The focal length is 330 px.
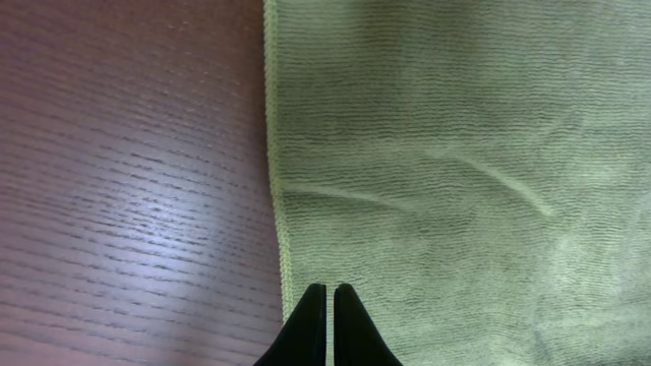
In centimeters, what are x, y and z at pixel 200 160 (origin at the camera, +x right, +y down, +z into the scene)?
(-5.4, -1.0, 13.9)

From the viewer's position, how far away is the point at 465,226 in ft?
0.56

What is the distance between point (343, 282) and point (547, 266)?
0.12m

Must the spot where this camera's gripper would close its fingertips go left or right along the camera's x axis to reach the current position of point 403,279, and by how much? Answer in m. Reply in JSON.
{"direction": "right", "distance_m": 0.040}

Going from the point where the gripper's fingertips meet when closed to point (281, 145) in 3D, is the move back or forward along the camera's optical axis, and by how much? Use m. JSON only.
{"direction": "forward", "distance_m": 0.048}

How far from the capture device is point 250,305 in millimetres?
161

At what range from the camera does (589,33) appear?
0.16 meters

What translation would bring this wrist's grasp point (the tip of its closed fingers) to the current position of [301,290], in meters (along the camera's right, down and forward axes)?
(-0.012, 0.019, 0.068)

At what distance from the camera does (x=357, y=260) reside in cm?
16.5

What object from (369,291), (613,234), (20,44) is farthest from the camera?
(613,234)

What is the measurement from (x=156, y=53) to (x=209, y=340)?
0.13m

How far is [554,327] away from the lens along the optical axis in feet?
0.67

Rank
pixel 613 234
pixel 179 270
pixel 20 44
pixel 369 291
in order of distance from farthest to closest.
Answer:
pixel 613 234 > pixel 369 291 > pixel 179 270 > pixel 20 44

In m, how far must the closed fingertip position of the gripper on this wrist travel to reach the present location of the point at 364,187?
0.07

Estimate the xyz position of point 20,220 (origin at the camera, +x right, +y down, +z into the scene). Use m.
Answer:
(-0.124, 0.015, 0.132)

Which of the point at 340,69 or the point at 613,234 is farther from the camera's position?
the point at 613,234

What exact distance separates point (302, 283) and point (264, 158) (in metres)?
0.07

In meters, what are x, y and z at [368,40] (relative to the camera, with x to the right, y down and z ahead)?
(0.017, -0.060, 0.138)

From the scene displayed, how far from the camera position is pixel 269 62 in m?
0.13

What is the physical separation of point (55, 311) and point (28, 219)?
4.4 cm

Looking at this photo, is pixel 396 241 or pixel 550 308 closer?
pixel 396 241

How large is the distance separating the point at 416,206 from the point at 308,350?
0.12 m

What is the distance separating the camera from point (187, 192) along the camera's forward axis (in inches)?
5.58

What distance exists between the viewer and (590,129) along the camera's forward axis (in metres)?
0.17

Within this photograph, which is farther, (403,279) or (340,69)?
(403,279)

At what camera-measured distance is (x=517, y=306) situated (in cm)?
19.2

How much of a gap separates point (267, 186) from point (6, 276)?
0.375ft
